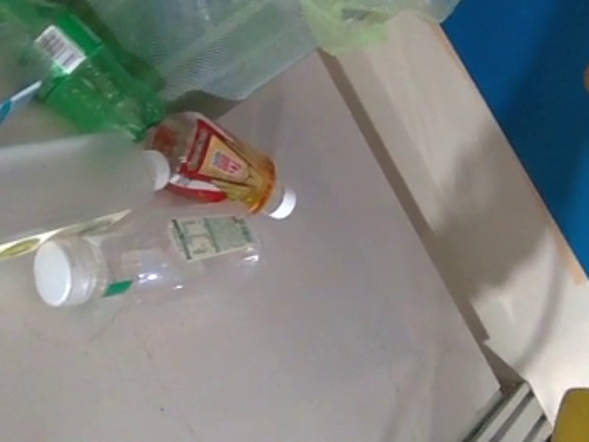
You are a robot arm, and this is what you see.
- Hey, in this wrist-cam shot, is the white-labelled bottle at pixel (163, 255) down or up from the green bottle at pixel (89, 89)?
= down
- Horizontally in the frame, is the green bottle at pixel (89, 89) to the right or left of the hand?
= left
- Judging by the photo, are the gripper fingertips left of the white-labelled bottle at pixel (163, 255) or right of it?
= right
